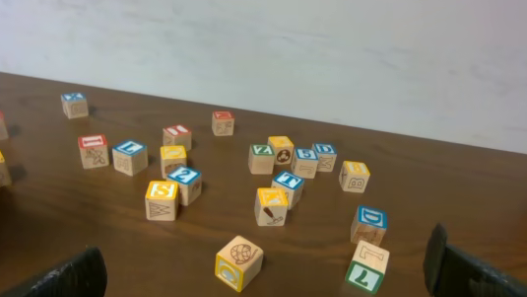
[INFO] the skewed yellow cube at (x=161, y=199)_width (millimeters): 31
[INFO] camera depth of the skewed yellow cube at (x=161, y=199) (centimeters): 32.2
